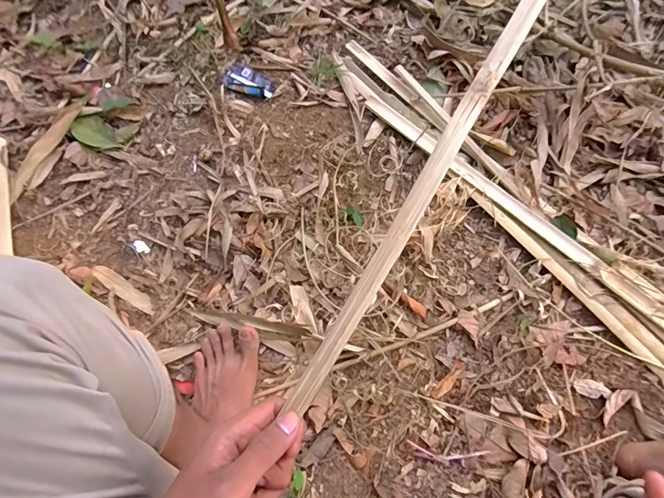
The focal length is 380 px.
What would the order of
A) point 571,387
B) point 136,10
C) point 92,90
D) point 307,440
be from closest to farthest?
point 307,440
point 571,387
point 92,90
point 136,10

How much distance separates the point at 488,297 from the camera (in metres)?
0.652

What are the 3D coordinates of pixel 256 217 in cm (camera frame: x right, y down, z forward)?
(-13.1, -5.4, 66.1)

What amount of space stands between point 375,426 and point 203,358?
0.284 metres

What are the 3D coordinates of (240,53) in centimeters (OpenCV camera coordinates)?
(-18.2, -38.8, 75.9)

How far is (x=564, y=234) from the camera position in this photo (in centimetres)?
67.2

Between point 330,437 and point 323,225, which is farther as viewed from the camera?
point 323,225

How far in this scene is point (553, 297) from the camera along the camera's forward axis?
66.5 centimetres

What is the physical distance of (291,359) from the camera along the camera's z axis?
61.2 cm

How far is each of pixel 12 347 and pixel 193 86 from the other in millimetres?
644

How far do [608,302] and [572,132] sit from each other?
0.325 metres

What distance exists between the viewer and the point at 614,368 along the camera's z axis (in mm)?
634

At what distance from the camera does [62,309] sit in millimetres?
262

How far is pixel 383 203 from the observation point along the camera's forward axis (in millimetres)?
694

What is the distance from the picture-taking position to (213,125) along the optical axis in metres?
0.698

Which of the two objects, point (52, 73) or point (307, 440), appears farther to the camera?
point (52, 73)

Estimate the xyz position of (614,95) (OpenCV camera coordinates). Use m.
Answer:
(0.578, -0.314, 0.784)

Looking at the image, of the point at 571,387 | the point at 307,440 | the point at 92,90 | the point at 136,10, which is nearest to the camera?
the point at 307,440

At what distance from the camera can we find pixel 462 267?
67.4 cm

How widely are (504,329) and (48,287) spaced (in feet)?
2.033

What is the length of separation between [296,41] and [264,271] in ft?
1.638

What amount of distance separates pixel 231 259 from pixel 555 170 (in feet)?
2.048

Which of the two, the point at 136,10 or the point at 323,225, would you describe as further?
the point at 136,10
